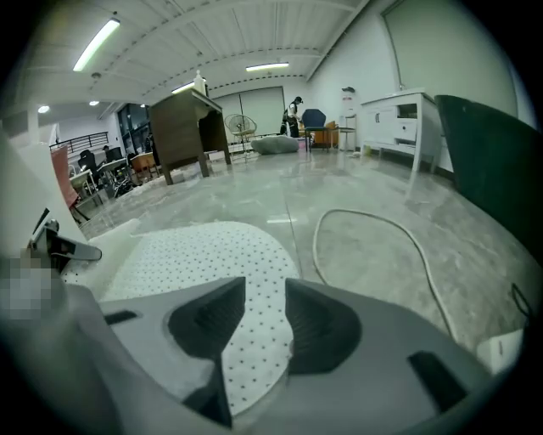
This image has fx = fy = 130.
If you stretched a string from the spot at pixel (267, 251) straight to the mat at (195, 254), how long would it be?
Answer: approx 14.3 cm
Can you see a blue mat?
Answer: No.
